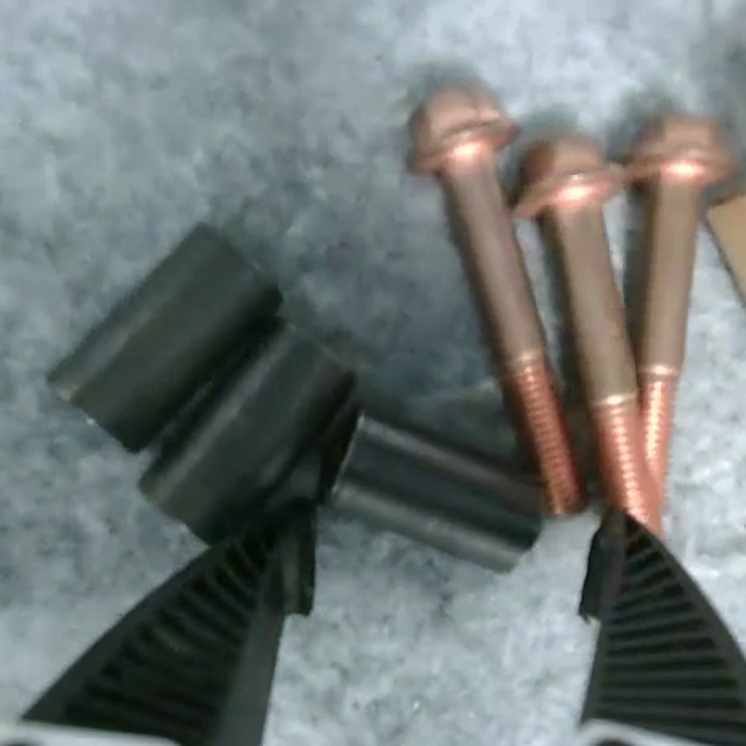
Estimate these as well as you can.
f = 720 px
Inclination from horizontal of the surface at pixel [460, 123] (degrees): 12
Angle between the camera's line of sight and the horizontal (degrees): 78
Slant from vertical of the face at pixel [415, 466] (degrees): 85
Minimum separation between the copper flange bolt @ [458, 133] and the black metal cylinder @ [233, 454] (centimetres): 2.7
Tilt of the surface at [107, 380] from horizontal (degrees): 8
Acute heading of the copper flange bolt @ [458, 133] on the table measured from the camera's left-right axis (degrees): 67
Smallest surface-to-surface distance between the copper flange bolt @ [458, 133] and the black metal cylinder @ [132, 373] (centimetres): 3.2
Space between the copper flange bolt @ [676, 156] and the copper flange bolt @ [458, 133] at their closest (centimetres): 1.2
